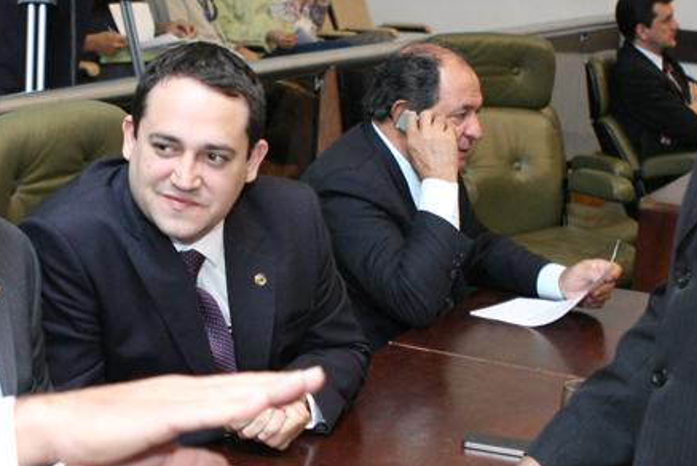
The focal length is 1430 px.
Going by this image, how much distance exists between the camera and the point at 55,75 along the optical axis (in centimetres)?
387

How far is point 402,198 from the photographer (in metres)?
3.07

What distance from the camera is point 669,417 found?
1.32m

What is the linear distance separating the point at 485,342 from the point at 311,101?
1.68 meters

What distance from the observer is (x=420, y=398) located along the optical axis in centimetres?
226

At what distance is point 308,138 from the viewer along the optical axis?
4179 millimetres

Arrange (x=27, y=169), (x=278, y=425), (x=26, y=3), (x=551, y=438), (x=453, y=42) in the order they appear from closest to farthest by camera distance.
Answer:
(x=551, y=438)
(x=278, y=425)
(x=27, y=169)
(x=26, y=3)
(x=453, y=42)

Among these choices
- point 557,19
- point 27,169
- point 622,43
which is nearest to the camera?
point 27,169

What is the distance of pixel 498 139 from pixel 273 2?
9.72ft

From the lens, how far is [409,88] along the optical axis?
315 cm

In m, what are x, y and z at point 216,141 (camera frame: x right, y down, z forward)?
(-0.20, -0.14, 2.20)

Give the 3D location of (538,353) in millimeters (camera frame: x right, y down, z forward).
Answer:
(331, 211, 2567)

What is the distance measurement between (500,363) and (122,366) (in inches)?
26.0

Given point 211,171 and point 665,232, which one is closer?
point 211,171

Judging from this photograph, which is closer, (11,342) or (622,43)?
(11,342)

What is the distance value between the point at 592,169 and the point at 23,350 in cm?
308

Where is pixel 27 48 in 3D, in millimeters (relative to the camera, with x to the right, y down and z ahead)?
(-777, -447, 3416)

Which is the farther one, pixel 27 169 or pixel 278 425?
pixel 27 169

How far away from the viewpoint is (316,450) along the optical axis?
1.98 m

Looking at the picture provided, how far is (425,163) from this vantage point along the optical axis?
9.98ft

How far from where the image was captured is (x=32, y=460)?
0.92m

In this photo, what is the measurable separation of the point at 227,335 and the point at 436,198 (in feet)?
2.60

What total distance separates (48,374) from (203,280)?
1.06 ft
